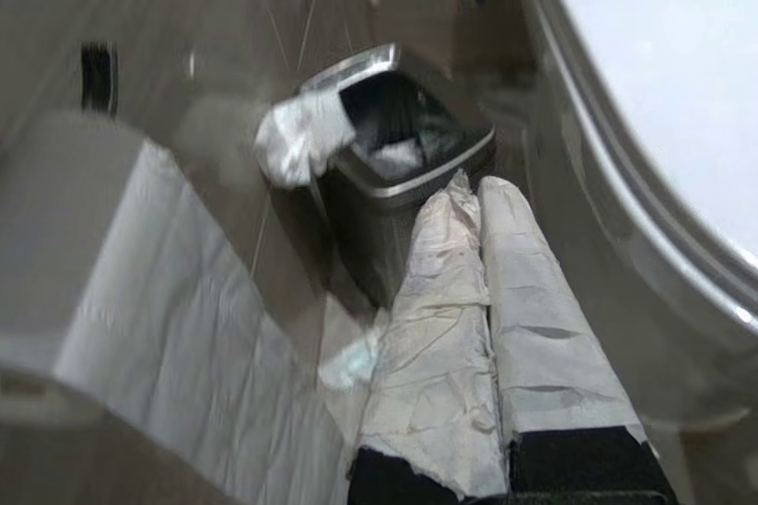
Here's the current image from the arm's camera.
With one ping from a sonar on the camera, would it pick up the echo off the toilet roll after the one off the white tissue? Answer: no
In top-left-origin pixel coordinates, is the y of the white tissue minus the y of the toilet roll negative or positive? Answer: negative
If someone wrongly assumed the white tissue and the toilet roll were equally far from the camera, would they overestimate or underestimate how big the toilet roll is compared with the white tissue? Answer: overestimate
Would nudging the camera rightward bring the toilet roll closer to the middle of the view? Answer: no
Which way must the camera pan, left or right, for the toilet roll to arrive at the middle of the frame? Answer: left
